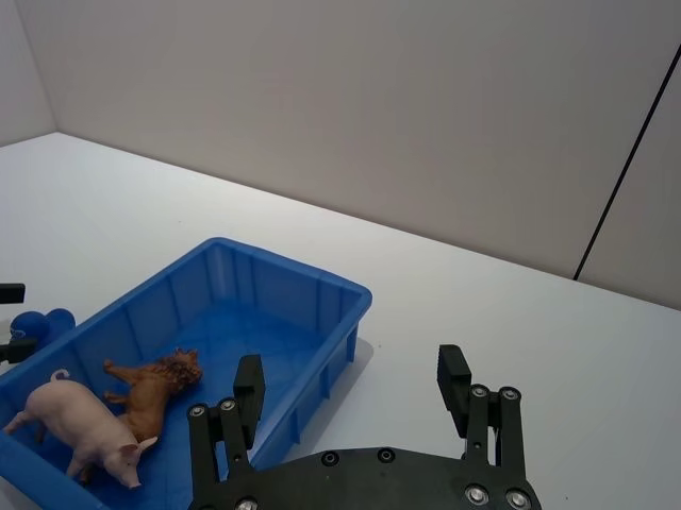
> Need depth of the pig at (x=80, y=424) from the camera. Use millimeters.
263 millimeters from the camera.
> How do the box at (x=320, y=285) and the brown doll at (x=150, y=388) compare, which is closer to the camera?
The brown doll, it seems.
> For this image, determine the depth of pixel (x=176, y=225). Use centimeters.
About 56.3 centimeters from the camera.
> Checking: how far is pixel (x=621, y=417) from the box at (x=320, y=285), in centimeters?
My estimate is 27.9 centimeters.
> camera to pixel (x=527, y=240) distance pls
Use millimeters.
Roughly 511 millimeters from the viewpoint.
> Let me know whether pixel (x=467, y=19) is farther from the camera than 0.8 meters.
No
